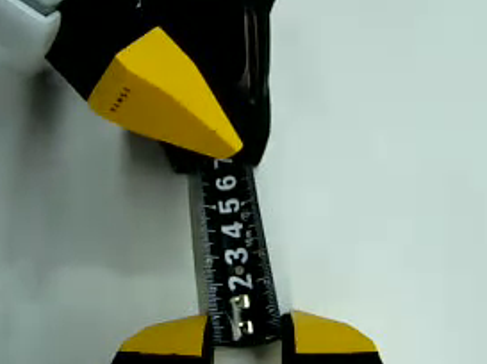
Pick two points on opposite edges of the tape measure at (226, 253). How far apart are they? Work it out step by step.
Physical size ≈ 2.5 cm
Endpoints: (200, 259), (266, 246)
Size in the image = √((266 - 200)² + (259 - 246)²) = 67 px
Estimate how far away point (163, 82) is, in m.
0.109
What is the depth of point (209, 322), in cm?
9.8
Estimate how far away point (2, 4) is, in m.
0.082
